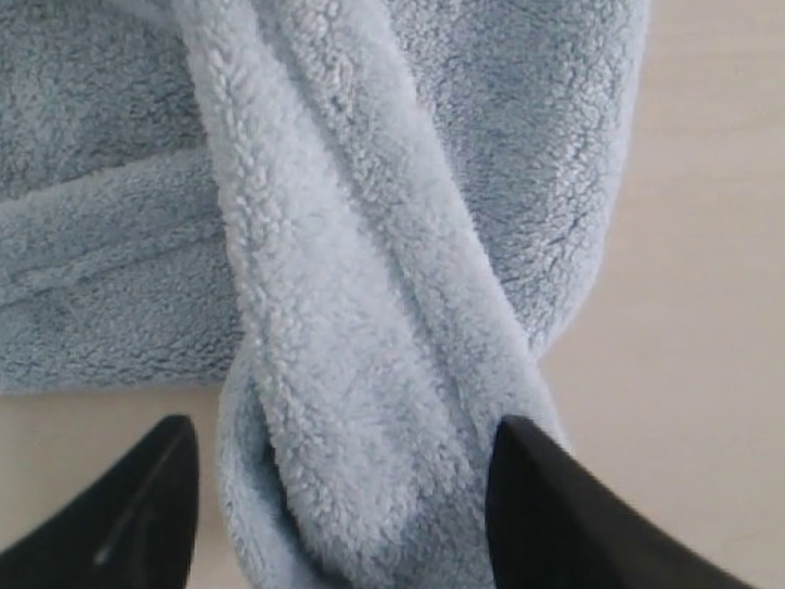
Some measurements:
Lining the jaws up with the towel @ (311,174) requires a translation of one centimetre to the left and four centimetres up.
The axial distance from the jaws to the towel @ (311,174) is three centimetres.
